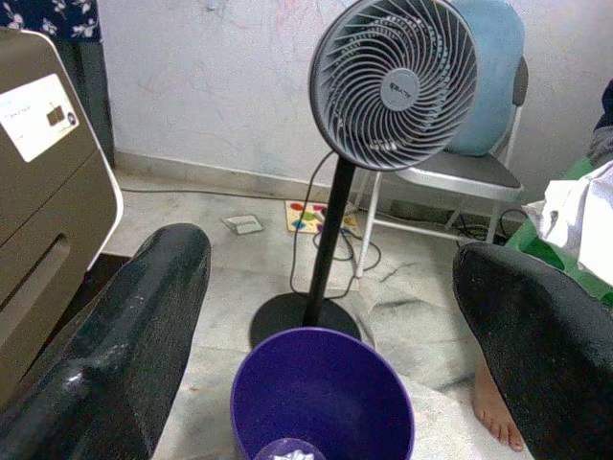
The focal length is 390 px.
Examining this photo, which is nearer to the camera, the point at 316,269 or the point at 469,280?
the point at 469,280

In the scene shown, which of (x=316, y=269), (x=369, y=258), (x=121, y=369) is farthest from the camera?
(x=369, y=258)

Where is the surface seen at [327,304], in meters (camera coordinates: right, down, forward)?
(0.050, 0.206, 1.076)

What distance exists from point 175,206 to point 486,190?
99.5 cm

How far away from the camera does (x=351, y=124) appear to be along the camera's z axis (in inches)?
23.41

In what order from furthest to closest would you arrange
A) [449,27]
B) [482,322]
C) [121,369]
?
[449,27] > [482,322] > [121,369]

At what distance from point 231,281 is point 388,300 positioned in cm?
47.2

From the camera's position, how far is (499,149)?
1270mm

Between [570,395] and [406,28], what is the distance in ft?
1.906

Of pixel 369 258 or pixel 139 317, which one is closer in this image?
pixel 139 317

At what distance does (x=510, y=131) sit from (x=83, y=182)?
4.136 ft

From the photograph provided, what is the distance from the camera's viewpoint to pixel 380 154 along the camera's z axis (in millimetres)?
617

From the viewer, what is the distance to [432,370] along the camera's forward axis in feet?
3.277

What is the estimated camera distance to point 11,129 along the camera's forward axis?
0.294 meters

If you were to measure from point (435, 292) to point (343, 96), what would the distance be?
2.817 feet

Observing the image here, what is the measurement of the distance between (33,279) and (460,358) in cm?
101.6

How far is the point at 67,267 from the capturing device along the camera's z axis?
0.344m

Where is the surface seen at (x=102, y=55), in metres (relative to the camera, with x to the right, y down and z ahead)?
(-0.670, -0.569, 1.255)

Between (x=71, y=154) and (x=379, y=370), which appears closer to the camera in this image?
(x=71, y=154)

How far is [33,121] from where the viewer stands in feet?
1.040

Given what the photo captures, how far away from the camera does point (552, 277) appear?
7.2 cm

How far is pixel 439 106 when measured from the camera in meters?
0.593

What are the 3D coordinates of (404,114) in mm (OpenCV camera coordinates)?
(146, -176, 591)
